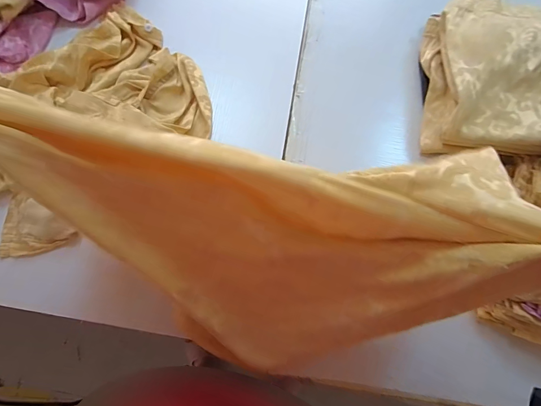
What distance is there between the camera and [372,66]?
0.71 meters

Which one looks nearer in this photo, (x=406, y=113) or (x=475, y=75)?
(x=475, y=75)

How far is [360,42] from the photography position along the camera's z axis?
0.72 metres

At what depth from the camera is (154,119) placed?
603 mm

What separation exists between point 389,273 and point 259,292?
0.16m

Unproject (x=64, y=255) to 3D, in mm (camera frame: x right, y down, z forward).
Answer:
(-353, 92, 561)

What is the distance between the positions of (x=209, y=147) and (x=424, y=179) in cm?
20.3

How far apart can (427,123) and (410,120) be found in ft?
0.16

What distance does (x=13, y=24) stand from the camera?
25.75 inches

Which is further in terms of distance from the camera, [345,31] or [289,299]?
[345,31]

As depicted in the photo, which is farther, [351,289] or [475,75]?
[475,75]

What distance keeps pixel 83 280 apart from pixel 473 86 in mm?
719

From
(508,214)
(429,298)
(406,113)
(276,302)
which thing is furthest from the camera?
(406,113)

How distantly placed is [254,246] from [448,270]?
0.20 meters

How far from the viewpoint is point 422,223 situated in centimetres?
33.1

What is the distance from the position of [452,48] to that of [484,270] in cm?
45.5

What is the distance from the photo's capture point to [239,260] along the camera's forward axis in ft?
1.32

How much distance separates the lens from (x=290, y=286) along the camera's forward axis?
414 millimetres

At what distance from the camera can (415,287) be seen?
34.6cm

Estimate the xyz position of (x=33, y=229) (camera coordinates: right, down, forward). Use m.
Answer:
(-0.404, 0.047, 0.558)

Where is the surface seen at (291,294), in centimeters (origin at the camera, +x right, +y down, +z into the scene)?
(2.6, 11.7, 41.7)

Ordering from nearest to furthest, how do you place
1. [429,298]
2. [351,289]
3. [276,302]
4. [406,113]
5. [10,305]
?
[429,298] < [351,289] < [276,302] < [10,305] < [406,113]

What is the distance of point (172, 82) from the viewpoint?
64.4 cm
